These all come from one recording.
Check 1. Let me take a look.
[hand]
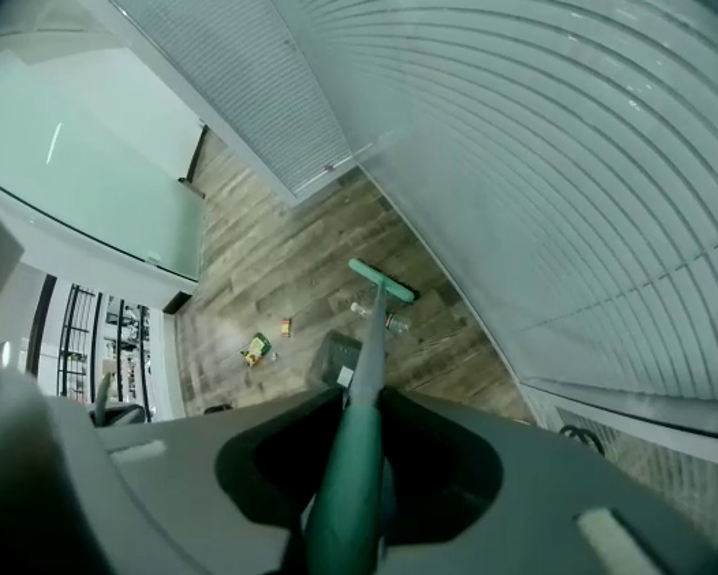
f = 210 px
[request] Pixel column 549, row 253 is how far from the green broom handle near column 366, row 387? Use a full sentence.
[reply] From the green broom handle near column 366, row 387 to pixel column 549, row 253 it is 320 mm.
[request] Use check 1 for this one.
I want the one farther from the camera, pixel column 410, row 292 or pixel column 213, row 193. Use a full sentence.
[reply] For pixel column 410, row 292 versus pixel column 213, row 193, the deeper object is pixel column 213, row 193.
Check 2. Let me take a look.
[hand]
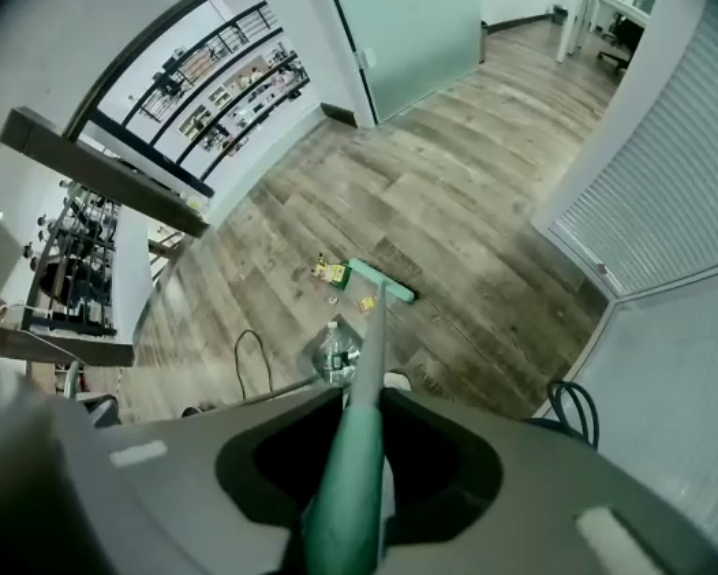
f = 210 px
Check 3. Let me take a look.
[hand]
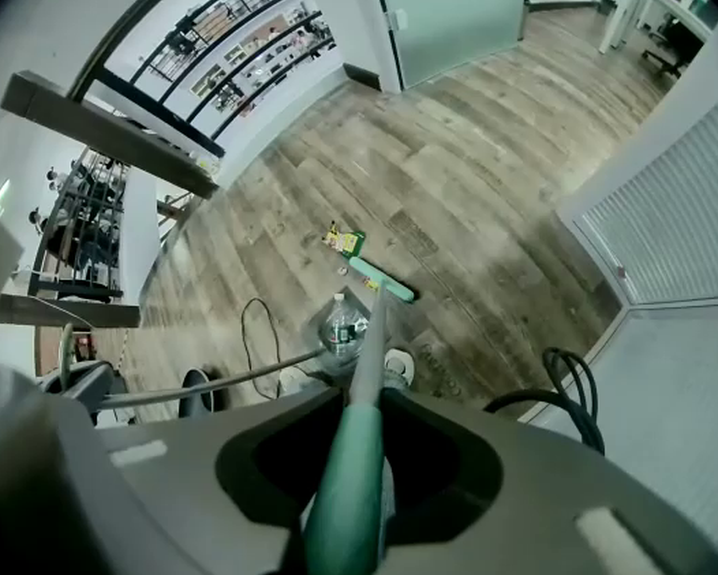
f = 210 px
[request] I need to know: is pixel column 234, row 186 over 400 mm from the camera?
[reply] Yes
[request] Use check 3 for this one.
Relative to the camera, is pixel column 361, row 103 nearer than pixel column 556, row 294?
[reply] No
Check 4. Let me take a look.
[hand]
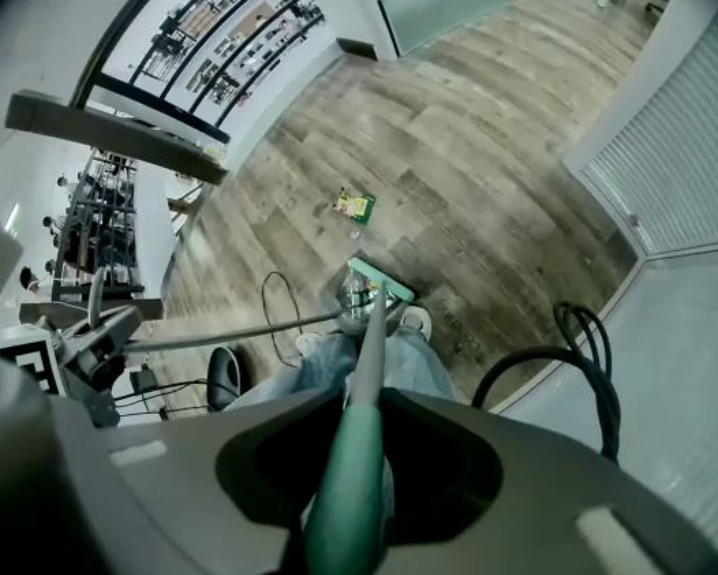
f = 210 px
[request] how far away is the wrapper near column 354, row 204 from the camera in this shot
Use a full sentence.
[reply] Along the camera's viewing axis, the wrapper near column 354, row 204 is 732 mm out.
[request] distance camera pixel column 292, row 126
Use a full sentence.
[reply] The estimated depth of pixel column 292, row 126 from the camera is 892 mm.
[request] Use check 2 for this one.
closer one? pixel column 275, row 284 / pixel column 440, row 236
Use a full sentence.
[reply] Comparing pixel column 275, row 284 and pixel column 440, row 236, the smaller distance from the camera belongs to pixel column 440, row 236.
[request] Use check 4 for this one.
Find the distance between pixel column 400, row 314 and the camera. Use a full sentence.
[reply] The distance between the camera and pixel column 400, row 314 comes out to 688 mm.
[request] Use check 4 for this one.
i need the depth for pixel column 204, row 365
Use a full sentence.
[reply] The estimated depth of pixel column 204, row 365 from the camera is 1233 mm.
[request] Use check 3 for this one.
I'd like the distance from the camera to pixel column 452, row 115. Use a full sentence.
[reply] The distance from the camera to pixel column 452, row 115 is 681 mm.
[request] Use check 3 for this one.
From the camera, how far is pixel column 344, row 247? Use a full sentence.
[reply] Looking through the camera, pixel column 344, row 247 is about 734 mm away.
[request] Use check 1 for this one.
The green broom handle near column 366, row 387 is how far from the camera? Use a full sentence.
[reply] Relative to the camera, the green broom handle near column 366, row 387 sits at a depth of 105 mm.
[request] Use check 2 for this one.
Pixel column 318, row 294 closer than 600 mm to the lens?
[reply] No
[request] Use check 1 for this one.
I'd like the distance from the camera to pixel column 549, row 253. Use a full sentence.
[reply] Along the camera's viewing axis, pixel column 549, row 253 is 232 mm out.
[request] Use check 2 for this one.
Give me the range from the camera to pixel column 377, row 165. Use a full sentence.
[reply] Looking through the camera, pixel column 377, row 165 is about 859 mm away.
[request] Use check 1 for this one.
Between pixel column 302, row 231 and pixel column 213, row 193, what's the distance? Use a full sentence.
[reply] A straight line from pixel column 302, row 231 to pixel column 213, row 193 would be 1384 mm long.
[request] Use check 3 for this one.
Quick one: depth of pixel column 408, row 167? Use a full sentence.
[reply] The distance from the camera to pixel column 408, row 167 is 716 mm.
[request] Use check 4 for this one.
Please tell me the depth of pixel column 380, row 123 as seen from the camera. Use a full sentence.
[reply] The camera sees pixel column 380, row 123 at a depth of 716 mm.
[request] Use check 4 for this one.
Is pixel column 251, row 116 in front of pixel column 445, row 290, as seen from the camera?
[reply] No
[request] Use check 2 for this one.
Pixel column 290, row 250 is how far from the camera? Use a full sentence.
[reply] Pixel column 290, row 250 has a depth from the camera of 888 mm.
